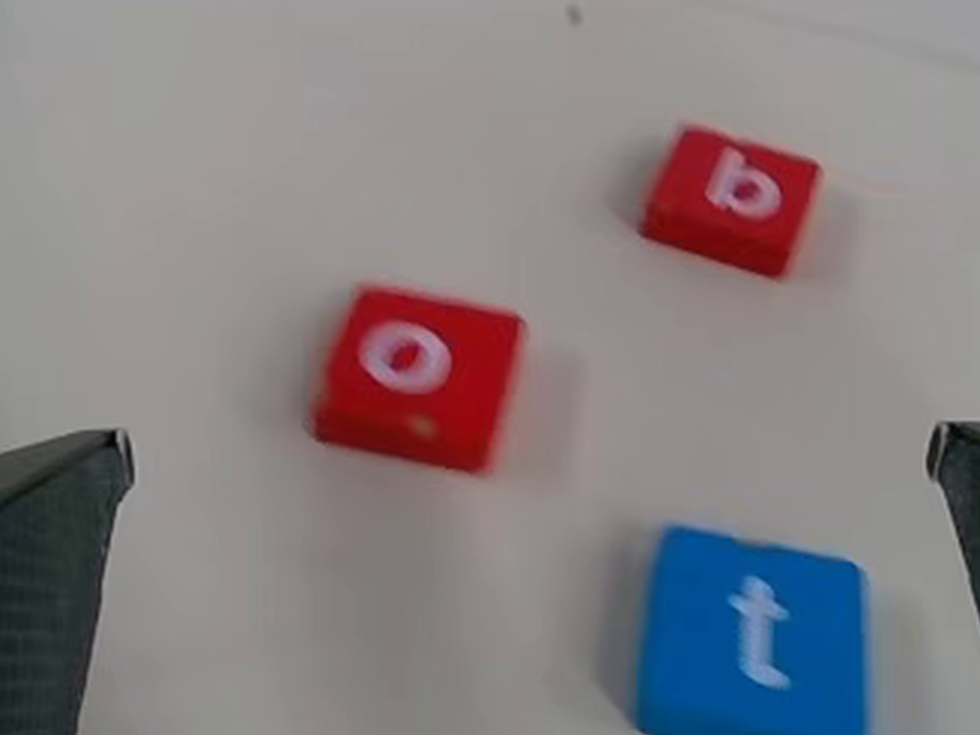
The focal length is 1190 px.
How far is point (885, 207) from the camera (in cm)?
25.8
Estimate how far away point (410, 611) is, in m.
0.187
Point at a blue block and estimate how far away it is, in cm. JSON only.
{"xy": [754, 670], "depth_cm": 17.4}
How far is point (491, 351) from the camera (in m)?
0.209
